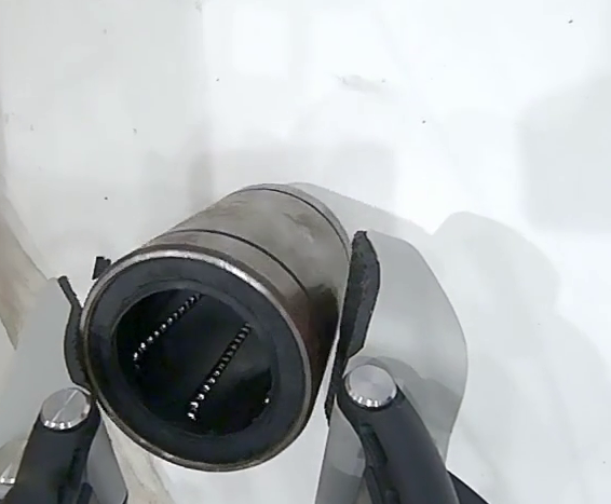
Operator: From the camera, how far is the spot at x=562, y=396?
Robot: Around 5.6 inches.
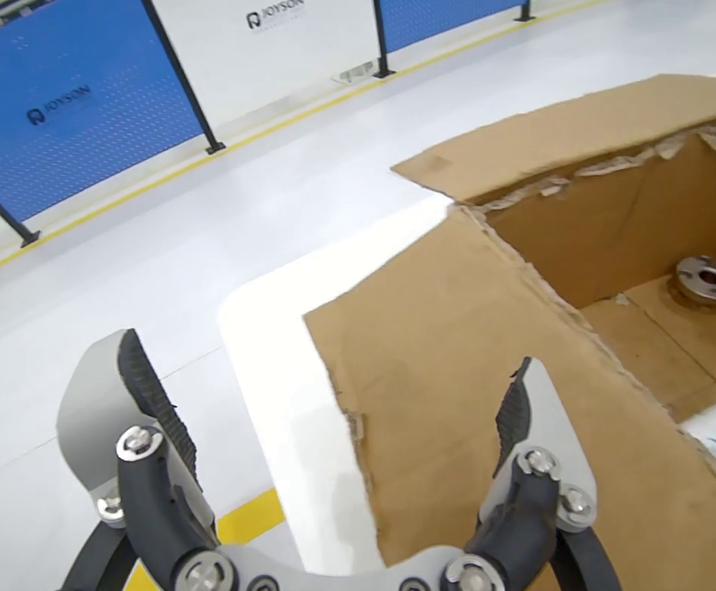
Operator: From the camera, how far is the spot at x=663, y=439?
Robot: Around 5.0 inches.
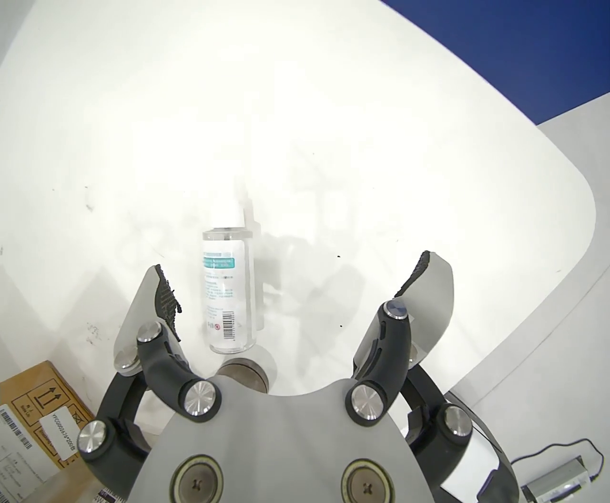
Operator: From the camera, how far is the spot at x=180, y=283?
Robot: Around 34.2 inches.
